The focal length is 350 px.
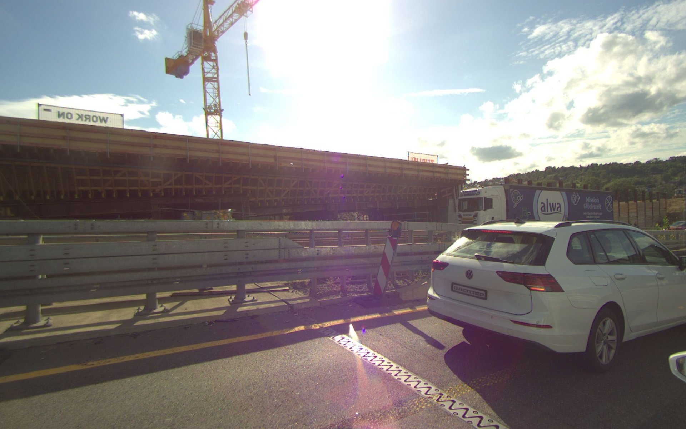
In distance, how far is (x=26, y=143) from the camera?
54.4 feet

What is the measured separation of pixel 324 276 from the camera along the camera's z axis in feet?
24.8

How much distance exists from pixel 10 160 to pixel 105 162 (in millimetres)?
3948

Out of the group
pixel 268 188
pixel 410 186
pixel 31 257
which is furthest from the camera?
pixel 410 186

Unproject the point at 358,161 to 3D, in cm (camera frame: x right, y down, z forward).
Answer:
(94, -403, 2650)

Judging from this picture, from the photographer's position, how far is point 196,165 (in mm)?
23125

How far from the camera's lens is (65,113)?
17281 mm

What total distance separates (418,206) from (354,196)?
31.1ft

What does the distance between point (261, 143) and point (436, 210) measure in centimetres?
1888

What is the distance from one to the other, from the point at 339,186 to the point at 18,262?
24332 millimetres

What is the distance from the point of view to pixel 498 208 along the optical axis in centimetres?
2559

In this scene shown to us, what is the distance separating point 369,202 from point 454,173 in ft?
28.2

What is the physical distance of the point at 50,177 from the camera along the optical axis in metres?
20.3

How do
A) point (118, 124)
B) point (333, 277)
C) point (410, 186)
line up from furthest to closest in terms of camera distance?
1. point (410, 186)
2. point (118, 124)
3. point (333, 277)

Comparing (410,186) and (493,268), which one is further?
(410,186)

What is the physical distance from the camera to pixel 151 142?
755 inches

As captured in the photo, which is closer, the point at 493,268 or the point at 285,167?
the point at 493,268

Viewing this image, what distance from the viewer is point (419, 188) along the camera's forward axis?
32911 mm

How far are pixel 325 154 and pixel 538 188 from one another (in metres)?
17.0

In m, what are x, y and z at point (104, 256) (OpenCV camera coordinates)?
(-3.26, 0.51, 4.75)

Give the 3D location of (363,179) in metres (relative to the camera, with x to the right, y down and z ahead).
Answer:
(1.52, -2.96, 29.08)

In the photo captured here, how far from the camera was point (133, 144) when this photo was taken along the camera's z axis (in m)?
18.8

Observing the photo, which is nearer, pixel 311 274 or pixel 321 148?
pixel 311 274
